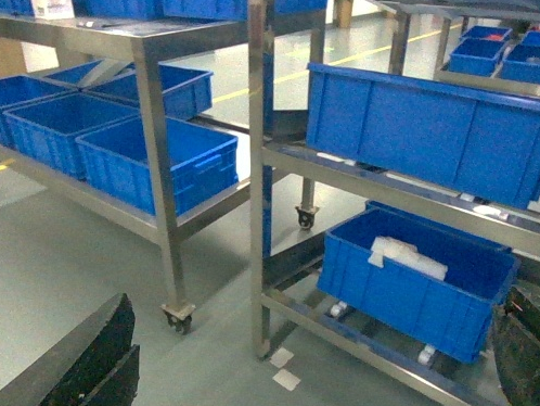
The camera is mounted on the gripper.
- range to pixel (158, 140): 1.067 m
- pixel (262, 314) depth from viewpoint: 1.194 m
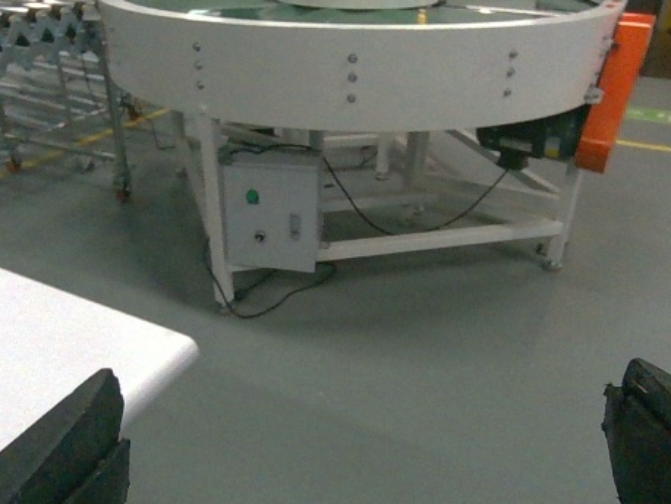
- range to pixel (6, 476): 0.072 m
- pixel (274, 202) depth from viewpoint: 1.612 m
